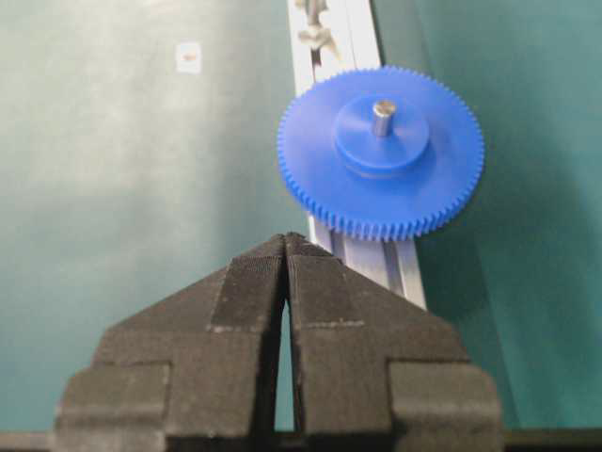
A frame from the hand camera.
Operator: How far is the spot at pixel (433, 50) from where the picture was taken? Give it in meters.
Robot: 0.458
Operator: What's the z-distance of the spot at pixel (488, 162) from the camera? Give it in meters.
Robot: 0.408
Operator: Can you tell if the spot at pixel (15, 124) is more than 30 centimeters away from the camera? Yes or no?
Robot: yes
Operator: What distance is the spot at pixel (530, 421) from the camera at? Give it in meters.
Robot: 0.326
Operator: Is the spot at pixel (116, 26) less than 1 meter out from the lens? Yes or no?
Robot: yes
